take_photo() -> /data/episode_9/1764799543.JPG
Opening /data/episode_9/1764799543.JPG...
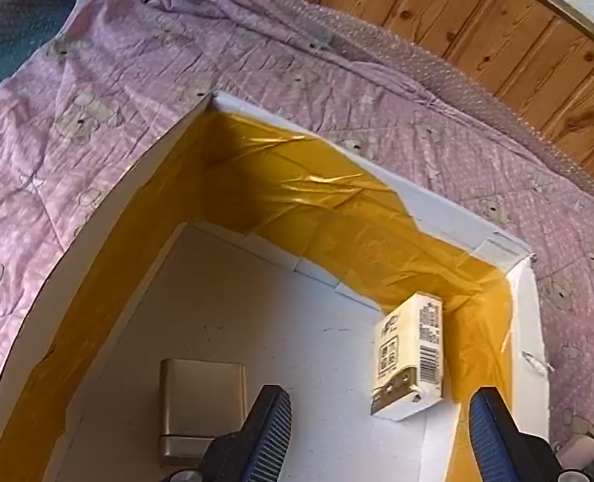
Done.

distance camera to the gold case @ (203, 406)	21.0cm
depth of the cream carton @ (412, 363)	25.6cm
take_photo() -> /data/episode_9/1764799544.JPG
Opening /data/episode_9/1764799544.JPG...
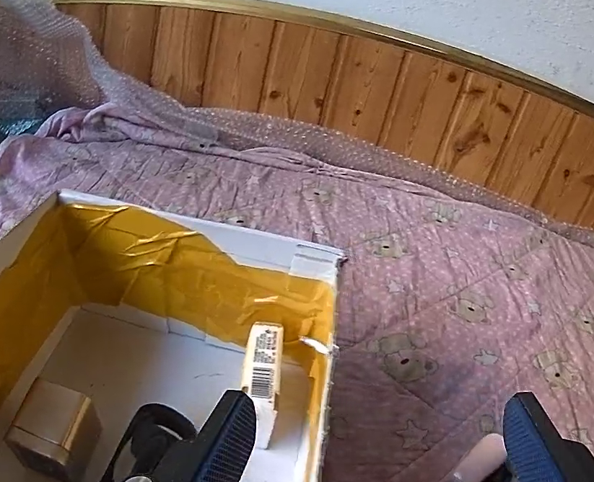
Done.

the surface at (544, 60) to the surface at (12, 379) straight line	72.6cm
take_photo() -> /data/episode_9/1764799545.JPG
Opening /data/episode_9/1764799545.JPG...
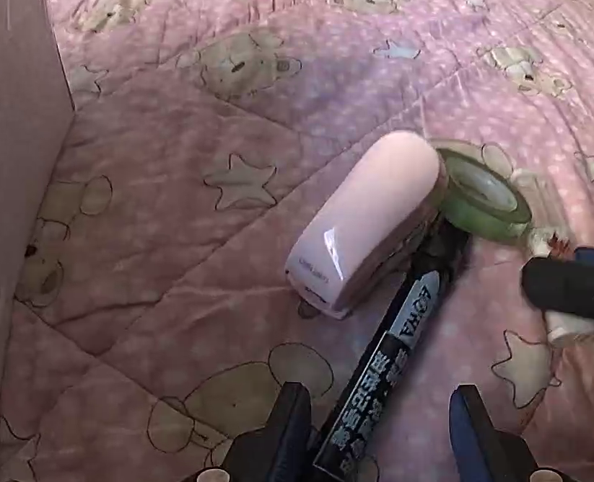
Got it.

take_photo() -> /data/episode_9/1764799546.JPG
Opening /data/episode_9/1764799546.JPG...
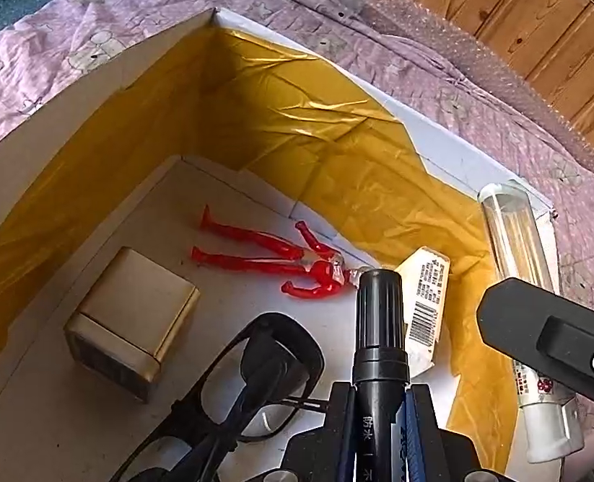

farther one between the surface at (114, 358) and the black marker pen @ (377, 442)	the surface at (114, 358)
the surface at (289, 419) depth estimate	22.5cm
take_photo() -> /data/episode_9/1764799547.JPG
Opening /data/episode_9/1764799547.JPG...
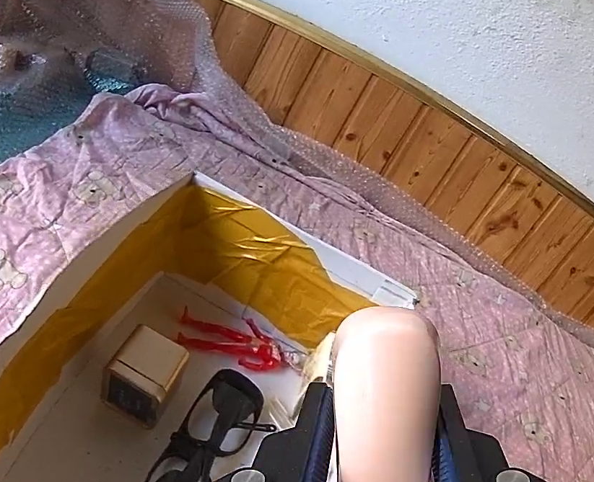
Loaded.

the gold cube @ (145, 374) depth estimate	28.6cm
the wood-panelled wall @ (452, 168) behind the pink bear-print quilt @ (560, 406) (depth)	16.2cm
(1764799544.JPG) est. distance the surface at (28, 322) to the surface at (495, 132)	63.3cm
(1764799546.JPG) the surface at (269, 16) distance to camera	48.4cm
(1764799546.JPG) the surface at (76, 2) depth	38.7cm
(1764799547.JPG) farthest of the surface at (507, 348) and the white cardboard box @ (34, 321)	the surface at (507, 348)
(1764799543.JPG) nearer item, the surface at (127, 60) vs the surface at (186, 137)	the surface at (186, 137)
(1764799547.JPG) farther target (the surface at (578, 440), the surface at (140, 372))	the surface at (578, 440)
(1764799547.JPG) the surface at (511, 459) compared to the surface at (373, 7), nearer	the surface at (511, 459)
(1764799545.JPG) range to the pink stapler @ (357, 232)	12.5cm
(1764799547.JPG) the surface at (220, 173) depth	65.0cm
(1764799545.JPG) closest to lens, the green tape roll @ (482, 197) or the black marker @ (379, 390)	the black marker
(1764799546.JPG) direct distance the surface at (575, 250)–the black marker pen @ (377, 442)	43.6cm
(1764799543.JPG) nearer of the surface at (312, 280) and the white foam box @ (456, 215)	the white foam box @ (456, 215)
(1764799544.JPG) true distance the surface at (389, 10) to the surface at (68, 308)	53.0cm
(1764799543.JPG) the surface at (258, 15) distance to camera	54.4cm
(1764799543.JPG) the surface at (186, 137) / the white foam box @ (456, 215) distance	16.4cm
